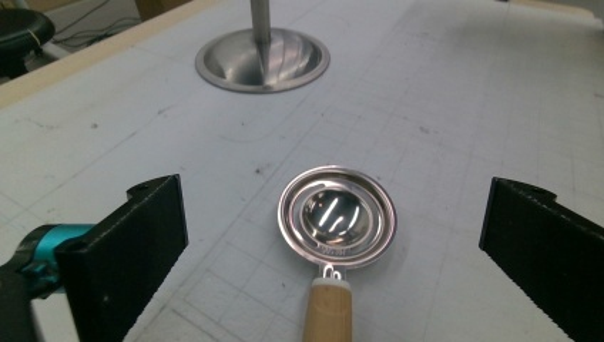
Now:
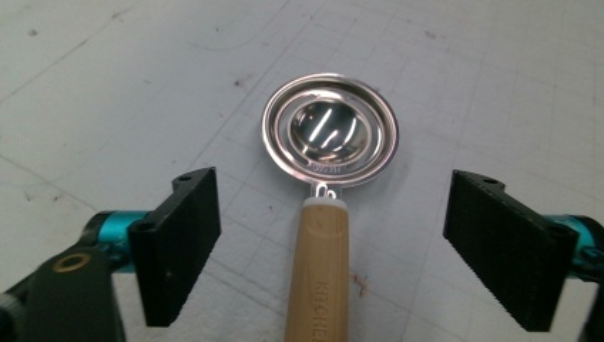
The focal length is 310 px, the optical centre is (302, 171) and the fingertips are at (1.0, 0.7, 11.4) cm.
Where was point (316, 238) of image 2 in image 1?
[323, 316]
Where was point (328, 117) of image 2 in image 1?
[335, 204]
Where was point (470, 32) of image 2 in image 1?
[459, 127]
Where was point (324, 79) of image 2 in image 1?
[332, 170]
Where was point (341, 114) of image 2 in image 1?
[346, 202]
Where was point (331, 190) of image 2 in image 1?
[336, 271]
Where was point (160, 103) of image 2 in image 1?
[192, 187]
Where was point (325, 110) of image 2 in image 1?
[333, 198]
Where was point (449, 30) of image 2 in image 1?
[440, 126]
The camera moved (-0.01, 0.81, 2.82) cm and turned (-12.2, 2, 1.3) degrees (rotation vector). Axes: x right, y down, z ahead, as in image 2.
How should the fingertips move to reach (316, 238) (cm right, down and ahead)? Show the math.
Match in image 1: (323, 316)
Lens distortion: small
Without the rotation = (323, 316) rotated by (12.2, -2, -1.3) degrees = (313, 241)
Parallax in x = 313 − 316 = -3 px, too small to triangulate
Depth ≈ 12.4 cm
Right of the camera = (x − centre x) × depth / focal length = (316 − 302) × 12.4 / 310 = 0.6 cm
Down from the camera = (y − centre y) × depth / focal length = (238 − 171) × 12.4 / 310 = 2.7 cm
From the fingertips = (right, down, depth) − fingertips = (0.6, 2.7, 12.4) − (1.0, 0.7, 11.4) = (-0.4, 2.0, 1.0) cm
Between the fingers? no
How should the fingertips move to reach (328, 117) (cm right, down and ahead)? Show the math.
Match in image 1: (335, 204)
Lens distortion: small
Without the rotation = (335, 204) rotated by (12.2, -2, -1.3) degrees = (324, 137)
Parallax in y = 137 − 117 = 20 px
Pixels from centre = 137 − 171 = -34 px
Depth = (focal length × move down − pixels from centre × move ahead) / parallax = (310 × 0.81 − (-34) × 2.82) / 20 = (251.1 − (-95.88)) / 20 = 346.98 / 20 = 17.3 cm
Right of the camera = (x − centre x) × depth / focal length = (328 − 302) × 17.3 / 310 = 1.5 cm
Down from the camera = (y − centre y) × depth / focal length = (117 − 171) × 17.3 / 310 = -3.0 cm
From the fingertips = (right, down, depth) − fingertips = (1.5, -3.0, 17.3) − (1.0, 0.7, 11.4) = (0.5, -3.7, 5.9) cm
Between the fingers? no
